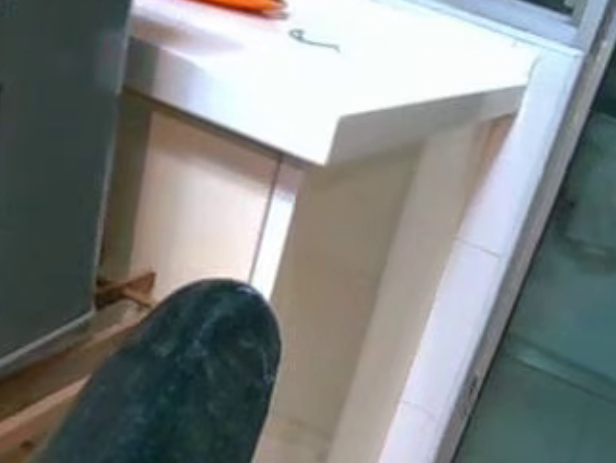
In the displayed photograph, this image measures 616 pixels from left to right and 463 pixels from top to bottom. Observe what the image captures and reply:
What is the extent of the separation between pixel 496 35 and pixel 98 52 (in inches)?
26.57

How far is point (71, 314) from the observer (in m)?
0.463

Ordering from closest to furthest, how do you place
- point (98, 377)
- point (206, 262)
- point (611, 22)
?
point (98, 377), point (206, 262), point (611, 22)

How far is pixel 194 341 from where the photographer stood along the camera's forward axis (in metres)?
0.081

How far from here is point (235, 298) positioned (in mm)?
93

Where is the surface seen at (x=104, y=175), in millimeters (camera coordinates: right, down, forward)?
(-111, -31, 446)

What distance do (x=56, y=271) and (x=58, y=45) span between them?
0.413ft

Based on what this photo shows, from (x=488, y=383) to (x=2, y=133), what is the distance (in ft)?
3.266

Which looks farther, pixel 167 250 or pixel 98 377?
pixel 167 250

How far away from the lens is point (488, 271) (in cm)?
101.7

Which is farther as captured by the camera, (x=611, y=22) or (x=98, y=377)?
(x=611, y=22)

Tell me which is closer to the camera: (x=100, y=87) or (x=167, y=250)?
(x=100, y=87)

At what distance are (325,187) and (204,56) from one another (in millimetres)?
122

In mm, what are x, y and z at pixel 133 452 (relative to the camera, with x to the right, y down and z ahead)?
(-14, 18, 65)

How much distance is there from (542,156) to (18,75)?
2.441 ft

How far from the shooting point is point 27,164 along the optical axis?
0.381 metres

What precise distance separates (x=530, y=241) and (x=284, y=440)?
1.635 feet

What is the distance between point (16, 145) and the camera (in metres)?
0.368

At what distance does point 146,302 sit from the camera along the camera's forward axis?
22.01 inches

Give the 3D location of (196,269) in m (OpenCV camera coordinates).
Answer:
(-0.080, 0.028, 0.580)

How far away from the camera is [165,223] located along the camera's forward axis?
22.94 inches

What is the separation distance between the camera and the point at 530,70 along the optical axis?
94.3 cm

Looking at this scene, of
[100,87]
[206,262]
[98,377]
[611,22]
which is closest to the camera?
[98,377]
